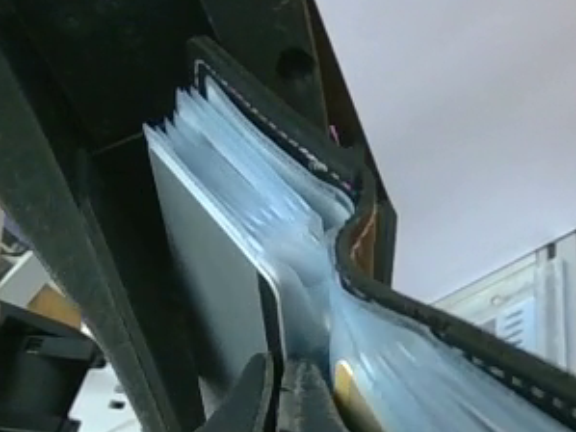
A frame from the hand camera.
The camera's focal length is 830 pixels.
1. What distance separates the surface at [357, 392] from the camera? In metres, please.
About 0.118 m.
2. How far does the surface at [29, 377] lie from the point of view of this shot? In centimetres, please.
The surface at [29, 377] sits about 43.7 cm away.
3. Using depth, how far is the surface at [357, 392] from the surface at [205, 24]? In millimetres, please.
Best guess: 89 mm.
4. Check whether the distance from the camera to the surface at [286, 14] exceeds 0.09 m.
yes
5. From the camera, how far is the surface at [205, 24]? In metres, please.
The depth is 0.173 m.
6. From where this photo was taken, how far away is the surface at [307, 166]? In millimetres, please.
The depth is 143 mm.
